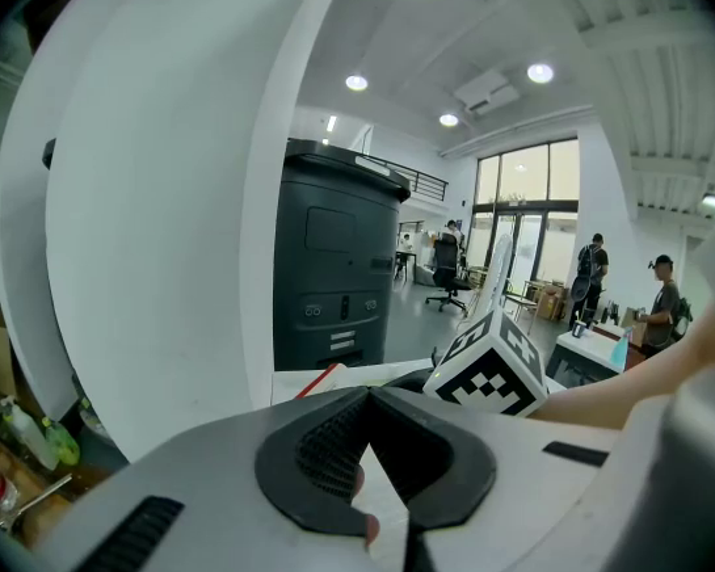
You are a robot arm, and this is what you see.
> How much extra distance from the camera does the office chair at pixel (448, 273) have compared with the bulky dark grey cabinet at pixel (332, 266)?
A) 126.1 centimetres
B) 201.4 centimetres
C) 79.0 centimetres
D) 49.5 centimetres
B
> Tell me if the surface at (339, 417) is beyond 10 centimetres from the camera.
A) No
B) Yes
A
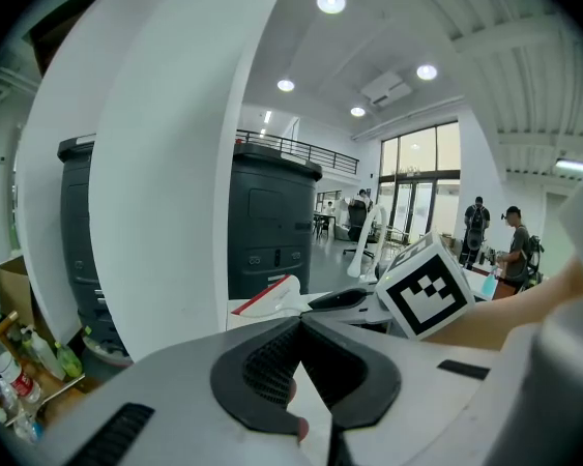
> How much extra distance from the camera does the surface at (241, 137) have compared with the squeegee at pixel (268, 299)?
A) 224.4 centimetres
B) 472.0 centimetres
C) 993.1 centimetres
B
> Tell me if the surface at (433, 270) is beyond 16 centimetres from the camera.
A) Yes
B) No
B
